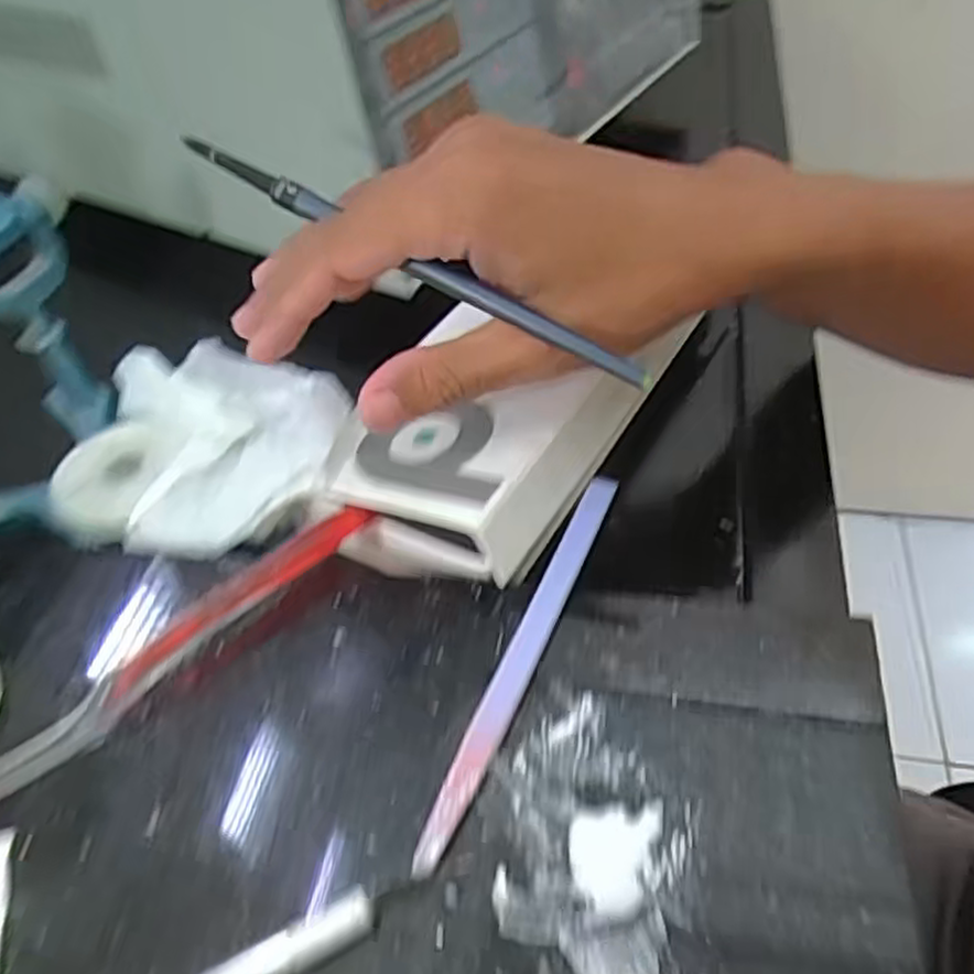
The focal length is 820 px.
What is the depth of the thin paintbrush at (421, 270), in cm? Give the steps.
Edge pixels: (186, 144), (647, 379)
True span across the view ~ 15.5 cm
Apparent span = sqrt((647 - 186)**2 + (379 - 144)**2) = 517 px
Distance from the camera = focal length * true span / apparent span = 820 * 15.5 / 517 = 24.6 cm
